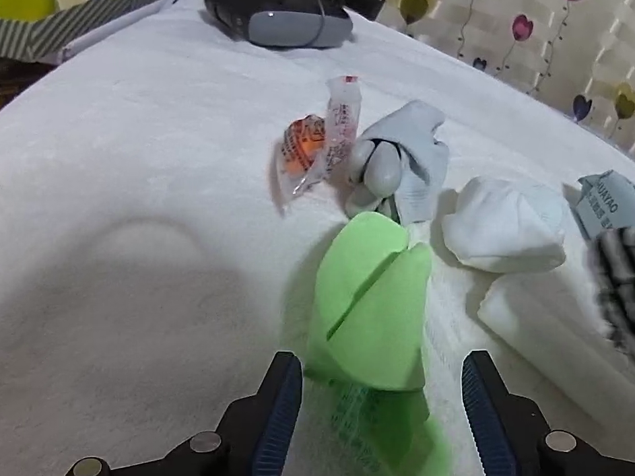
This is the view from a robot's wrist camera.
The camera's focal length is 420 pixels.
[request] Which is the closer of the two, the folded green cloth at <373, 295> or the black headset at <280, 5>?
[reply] The folded green cloth.
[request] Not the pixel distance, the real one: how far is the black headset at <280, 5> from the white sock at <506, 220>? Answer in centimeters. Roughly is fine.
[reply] About 26 cm.
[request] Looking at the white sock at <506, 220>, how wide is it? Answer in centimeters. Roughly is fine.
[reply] About 5 cm.
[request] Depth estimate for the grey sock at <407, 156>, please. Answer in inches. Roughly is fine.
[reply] About 8 in.
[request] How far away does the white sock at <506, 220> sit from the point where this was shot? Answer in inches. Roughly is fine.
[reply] About 8 in.
